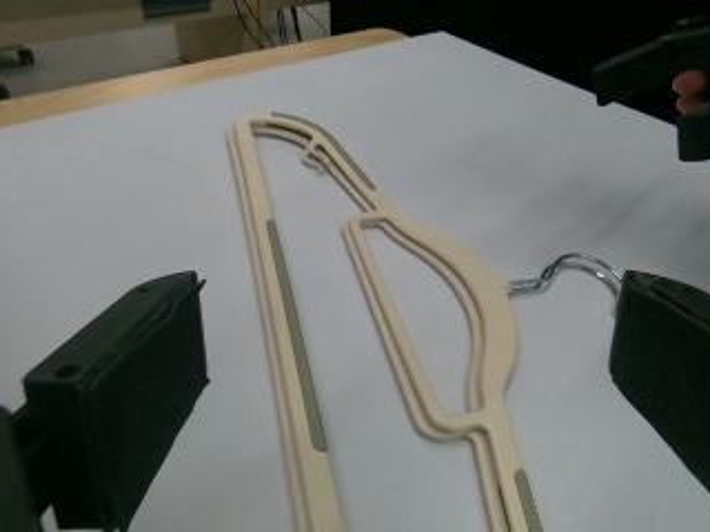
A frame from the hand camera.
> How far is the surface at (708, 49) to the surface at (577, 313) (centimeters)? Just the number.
15.9
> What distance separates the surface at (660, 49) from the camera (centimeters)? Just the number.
27.0
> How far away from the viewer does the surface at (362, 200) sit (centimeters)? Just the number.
32.9
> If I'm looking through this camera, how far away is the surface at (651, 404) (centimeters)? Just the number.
8.4
